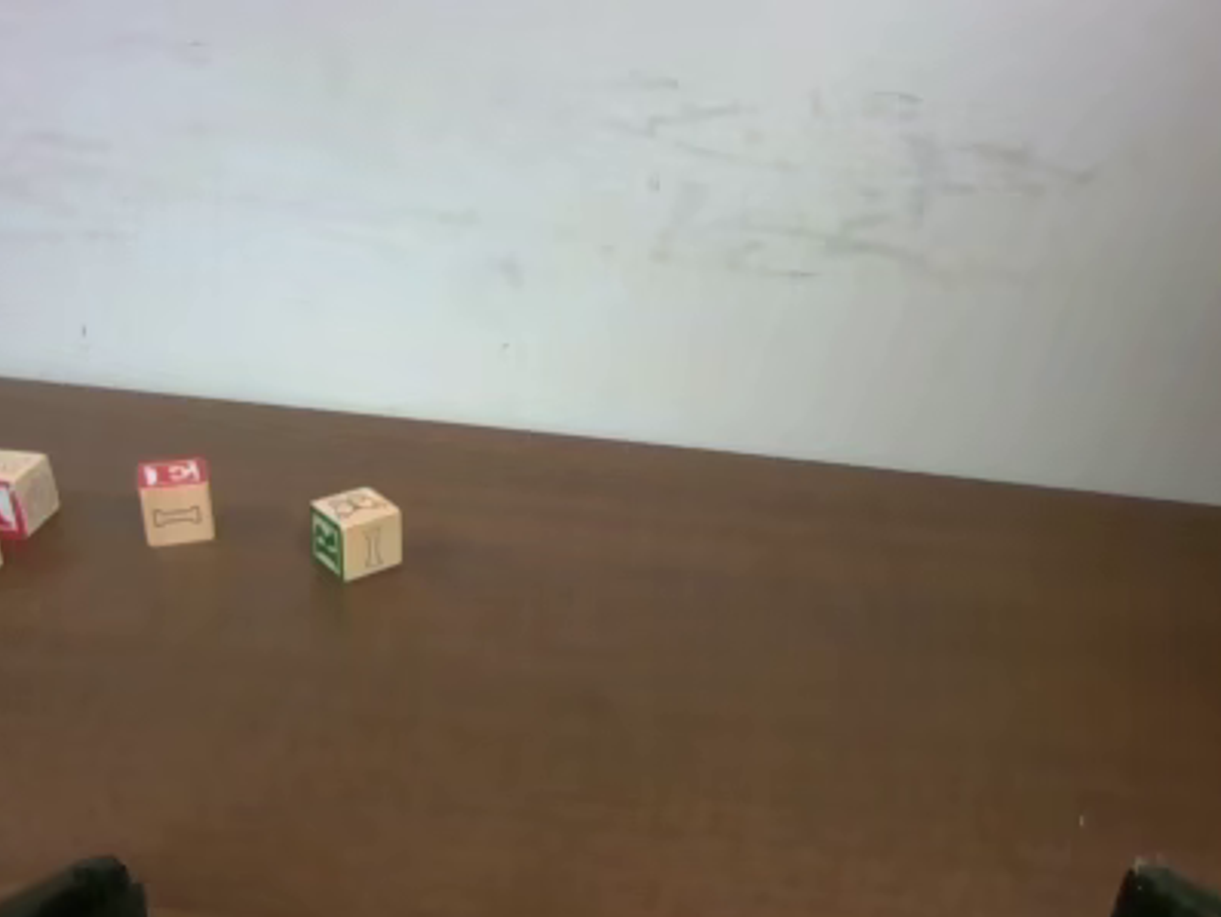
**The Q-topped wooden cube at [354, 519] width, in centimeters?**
3.9 cm

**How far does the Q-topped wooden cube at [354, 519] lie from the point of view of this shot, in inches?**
17.6 in

